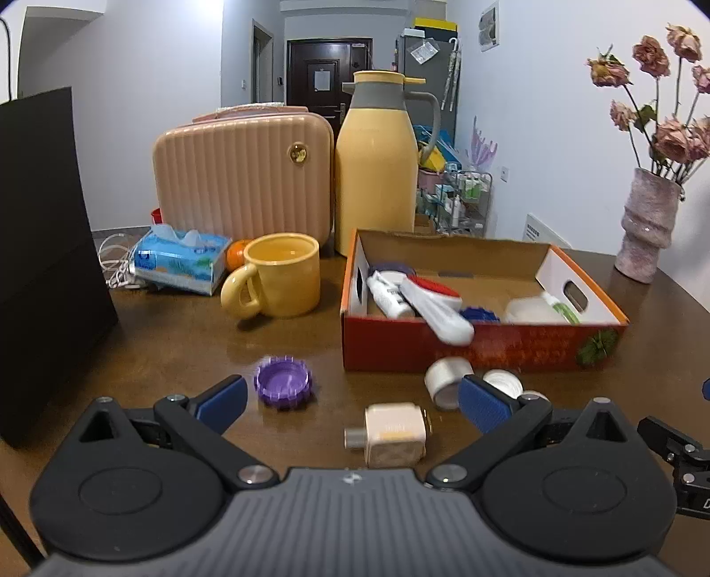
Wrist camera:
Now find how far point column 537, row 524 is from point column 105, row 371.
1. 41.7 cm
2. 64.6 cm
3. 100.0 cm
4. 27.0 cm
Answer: 1
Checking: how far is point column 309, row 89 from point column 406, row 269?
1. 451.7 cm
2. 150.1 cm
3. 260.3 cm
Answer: 1
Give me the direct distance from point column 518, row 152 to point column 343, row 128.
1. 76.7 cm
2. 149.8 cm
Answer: 2
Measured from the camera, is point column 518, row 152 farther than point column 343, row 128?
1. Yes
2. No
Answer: 1
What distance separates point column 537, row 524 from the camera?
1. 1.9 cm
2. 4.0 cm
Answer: 2
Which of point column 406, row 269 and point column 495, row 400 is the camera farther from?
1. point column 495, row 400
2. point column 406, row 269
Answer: 2
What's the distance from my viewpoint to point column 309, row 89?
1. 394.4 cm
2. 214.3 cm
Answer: 1
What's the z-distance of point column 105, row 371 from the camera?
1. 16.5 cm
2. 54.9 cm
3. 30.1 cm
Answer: 3
